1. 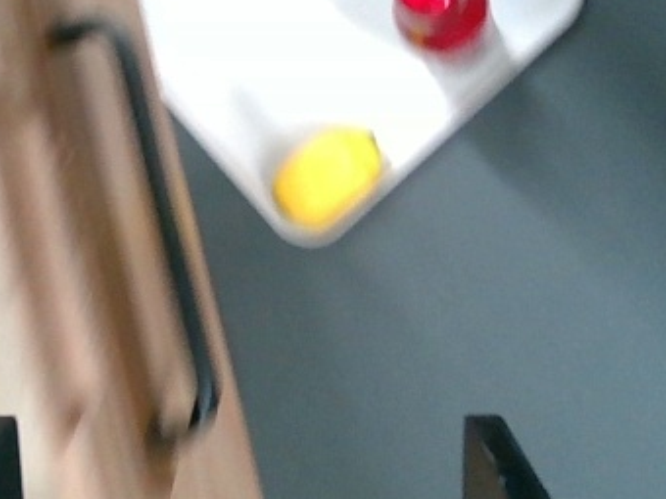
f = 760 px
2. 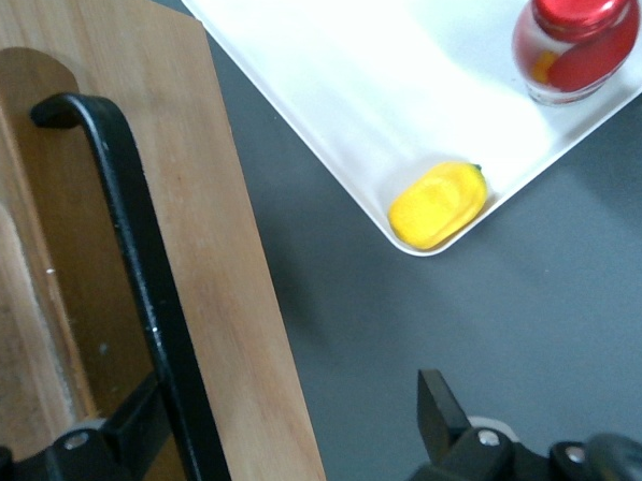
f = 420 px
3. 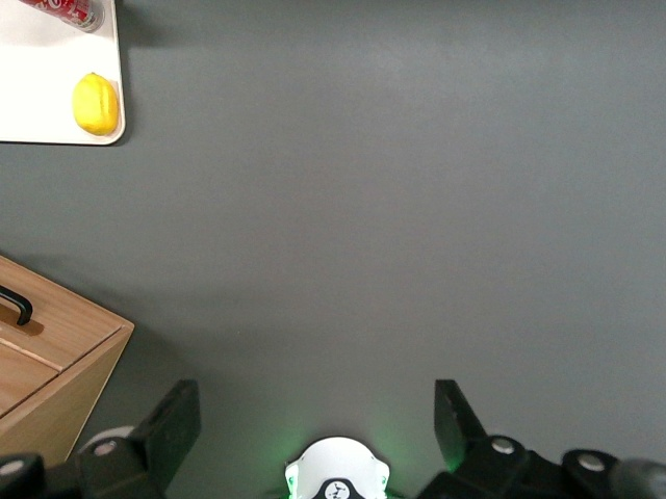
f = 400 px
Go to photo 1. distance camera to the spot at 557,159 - 51 cm
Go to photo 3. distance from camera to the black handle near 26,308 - 53 cm
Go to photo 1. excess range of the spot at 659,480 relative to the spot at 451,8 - 14 cm
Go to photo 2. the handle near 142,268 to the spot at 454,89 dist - 29 cm
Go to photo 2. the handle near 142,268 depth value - 12 cm
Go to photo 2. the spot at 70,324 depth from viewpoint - 13 cm
